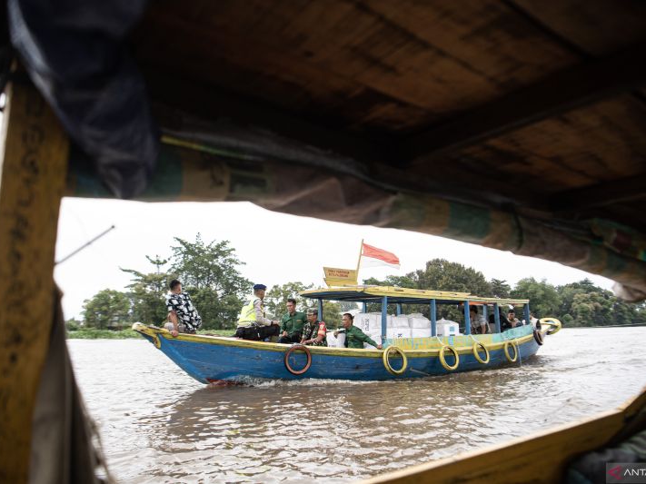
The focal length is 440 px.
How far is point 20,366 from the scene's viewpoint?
3.90 feet

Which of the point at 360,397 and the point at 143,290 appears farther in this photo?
the point at 143,290

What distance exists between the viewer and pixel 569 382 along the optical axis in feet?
35.7

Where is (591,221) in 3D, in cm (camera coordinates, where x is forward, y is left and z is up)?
(323, -199, 15)

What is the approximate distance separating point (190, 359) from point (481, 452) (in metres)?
7.09

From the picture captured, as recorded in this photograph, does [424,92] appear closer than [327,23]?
No

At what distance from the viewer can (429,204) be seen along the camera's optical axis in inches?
91.6

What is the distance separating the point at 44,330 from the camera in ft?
4.06

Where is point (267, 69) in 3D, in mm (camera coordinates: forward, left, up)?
(1643, 207, 647)

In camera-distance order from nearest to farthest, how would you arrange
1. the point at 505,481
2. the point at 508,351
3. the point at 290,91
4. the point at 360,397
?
the point at 290,91 → the point at 505,481 → the point at 360,397 → the point at 508,351

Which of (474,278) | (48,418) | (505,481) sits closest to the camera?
(48,418)

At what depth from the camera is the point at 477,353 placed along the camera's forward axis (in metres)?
11.5

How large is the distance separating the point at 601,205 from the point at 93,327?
1793 inches

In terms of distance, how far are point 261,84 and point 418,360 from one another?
31.2 ft

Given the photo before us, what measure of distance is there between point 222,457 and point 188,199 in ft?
15.5

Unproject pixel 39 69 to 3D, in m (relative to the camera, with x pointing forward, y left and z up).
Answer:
(0.95, 0.61, 0.37)

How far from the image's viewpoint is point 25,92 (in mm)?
1255

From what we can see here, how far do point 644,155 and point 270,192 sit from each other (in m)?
2.09

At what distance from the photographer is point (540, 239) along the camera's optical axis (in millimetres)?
2880

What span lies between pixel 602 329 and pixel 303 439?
6358 cm

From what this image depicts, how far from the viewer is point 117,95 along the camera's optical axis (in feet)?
3.53

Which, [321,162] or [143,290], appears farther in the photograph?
[143,290]

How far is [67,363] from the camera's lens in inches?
51.2
